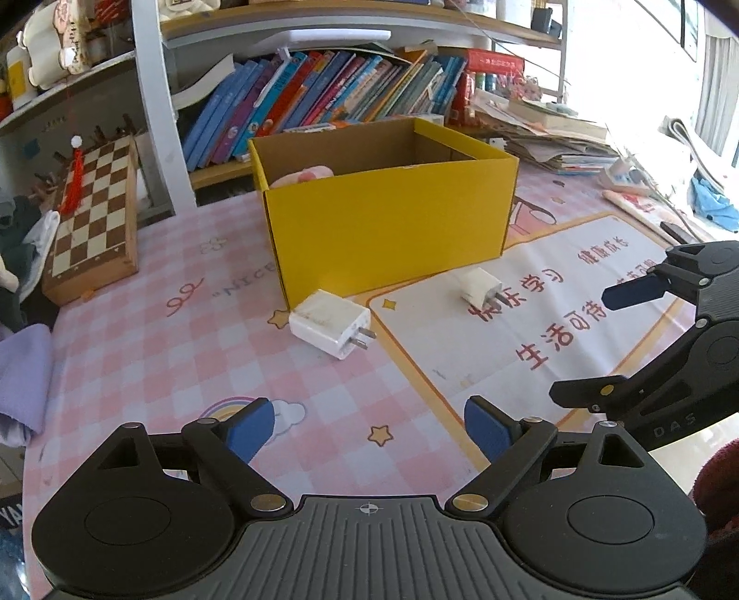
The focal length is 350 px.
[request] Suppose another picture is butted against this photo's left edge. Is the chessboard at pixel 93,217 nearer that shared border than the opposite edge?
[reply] yes
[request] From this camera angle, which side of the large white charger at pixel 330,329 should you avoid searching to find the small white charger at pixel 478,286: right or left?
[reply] left
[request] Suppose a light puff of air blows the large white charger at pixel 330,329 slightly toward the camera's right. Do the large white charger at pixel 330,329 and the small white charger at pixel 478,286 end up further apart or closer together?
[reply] closer together
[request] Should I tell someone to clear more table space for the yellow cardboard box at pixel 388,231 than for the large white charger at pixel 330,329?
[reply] yes
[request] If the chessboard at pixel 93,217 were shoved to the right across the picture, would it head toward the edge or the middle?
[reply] the middle
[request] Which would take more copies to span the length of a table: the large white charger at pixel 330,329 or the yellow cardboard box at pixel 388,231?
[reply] the large white charger
